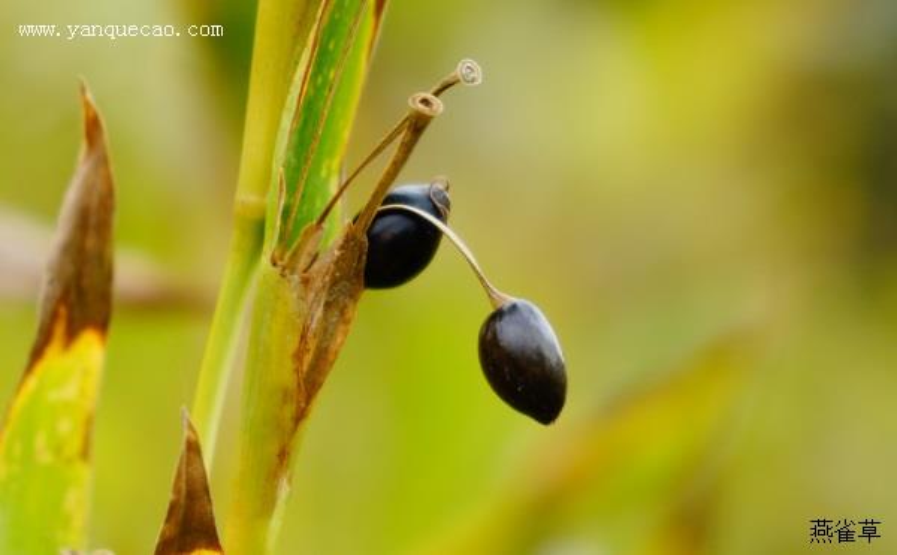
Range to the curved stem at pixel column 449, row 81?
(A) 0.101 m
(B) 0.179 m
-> (B)
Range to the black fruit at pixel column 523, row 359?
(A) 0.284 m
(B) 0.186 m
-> (B)
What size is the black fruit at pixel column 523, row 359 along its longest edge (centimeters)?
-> 1.1 cm.
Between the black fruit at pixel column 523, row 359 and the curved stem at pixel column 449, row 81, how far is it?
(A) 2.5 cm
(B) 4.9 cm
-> (A)
